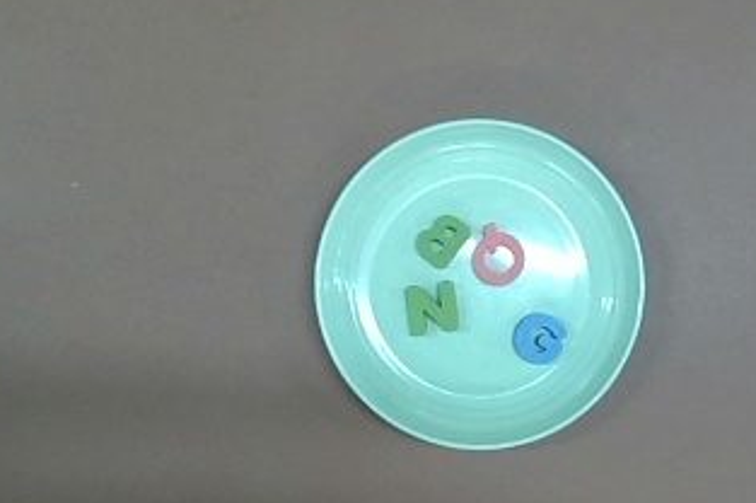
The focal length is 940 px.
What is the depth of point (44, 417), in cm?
57.5
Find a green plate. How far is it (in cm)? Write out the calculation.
Position in the image: (479, 259)
Opposite edges: (315, 285), (643, 285)
Span in the image = 643 - 315 = 328 px
Real span ~ 19.8 cm
Distance from the camera = focal length * real span / span in the image = 940 * 19.8 / 328 = 56.7 cm
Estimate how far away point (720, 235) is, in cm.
59.2
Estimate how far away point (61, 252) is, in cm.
57.0
